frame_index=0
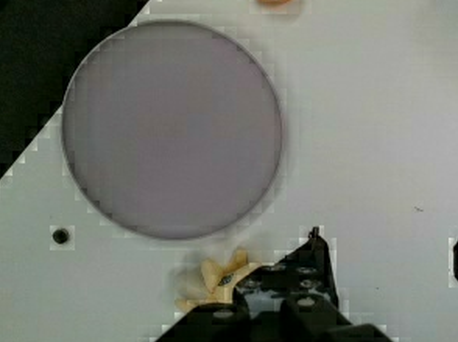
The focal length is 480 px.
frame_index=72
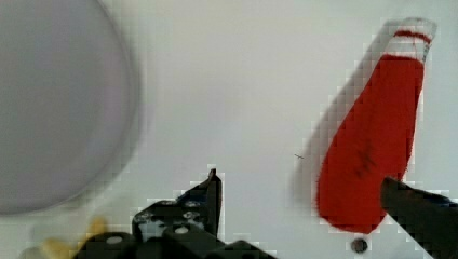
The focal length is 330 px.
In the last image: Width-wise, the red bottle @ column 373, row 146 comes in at five centimetres.
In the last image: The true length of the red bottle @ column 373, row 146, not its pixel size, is eighteen centimetres.
